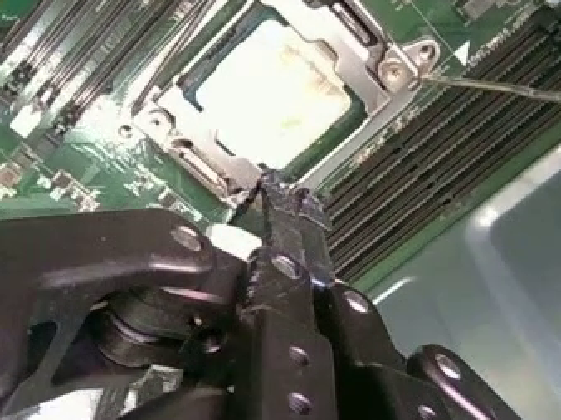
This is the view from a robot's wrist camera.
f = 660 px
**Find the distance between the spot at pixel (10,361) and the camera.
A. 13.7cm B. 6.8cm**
B. 6.8cm

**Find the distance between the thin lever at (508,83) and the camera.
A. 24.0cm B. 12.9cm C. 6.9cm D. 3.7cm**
A. 24.0cm

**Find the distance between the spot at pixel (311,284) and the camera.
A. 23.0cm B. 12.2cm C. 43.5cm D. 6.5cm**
B. 12.2cm

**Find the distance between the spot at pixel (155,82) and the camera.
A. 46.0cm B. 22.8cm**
B. 22.8cm

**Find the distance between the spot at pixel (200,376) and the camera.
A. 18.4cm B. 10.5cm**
B. 10.5cm

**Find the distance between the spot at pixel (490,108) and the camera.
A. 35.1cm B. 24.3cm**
B. 24.3cm

